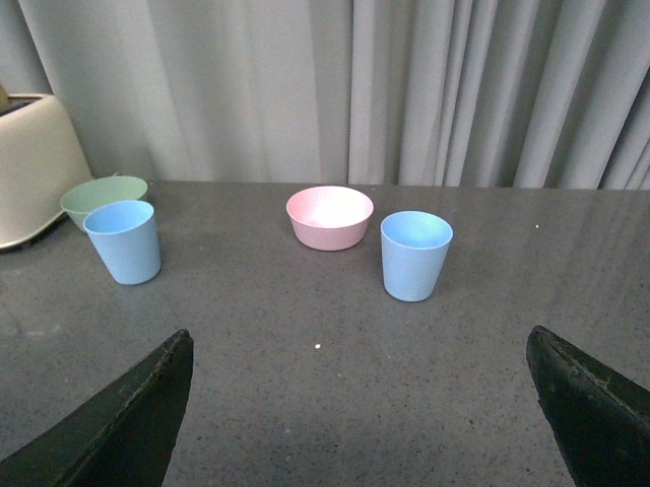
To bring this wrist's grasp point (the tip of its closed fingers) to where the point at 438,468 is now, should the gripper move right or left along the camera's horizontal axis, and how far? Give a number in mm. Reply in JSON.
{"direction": "right", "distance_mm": 78}

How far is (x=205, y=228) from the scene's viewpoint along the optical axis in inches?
24.31

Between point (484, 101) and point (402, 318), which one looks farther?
point (484, 101)

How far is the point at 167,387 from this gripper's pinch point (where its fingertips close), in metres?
0.045

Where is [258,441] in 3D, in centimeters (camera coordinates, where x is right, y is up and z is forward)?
(-5.4, -15.6, 32.4)

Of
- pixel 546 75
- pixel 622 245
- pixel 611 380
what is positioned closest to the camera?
pixel 611 380

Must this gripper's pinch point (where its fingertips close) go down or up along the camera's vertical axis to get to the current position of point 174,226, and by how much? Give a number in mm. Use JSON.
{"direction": "up", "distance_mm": 56}

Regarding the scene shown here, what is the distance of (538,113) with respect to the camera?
2.154ft

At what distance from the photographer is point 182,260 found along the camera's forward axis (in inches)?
21.47

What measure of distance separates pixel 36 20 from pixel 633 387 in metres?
0.834

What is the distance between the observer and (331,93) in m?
0.662

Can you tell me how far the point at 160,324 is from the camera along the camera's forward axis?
1.442ft

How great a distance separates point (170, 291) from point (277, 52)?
0.401 meters

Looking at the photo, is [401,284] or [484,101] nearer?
[401,284]

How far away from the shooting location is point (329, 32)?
0.609 m

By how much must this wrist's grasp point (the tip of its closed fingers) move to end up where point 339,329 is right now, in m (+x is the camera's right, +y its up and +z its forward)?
(0.008, -0.064, 0.333)

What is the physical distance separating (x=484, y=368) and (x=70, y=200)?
63.0cm

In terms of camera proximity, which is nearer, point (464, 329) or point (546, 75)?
point (464, 329)

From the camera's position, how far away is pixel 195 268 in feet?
1.735

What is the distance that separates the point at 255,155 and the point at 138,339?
0.427 metres

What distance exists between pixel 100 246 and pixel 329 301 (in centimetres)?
27.0

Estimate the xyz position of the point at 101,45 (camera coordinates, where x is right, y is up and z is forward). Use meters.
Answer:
(-0.365, 0.331, 0.652)

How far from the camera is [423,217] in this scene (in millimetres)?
472

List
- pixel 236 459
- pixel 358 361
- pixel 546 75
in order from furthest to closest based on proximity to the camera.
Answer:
pixel 546 75 → pixel 358 361 → pixel 236 459

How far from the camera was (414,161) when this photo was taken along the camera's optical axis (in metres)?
0.706

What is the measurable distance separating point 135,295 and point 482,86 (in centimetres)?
59.1

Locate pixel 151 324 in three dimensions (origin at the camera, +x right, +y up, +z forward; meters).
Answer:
(-0.189, -0.083, 0.440)
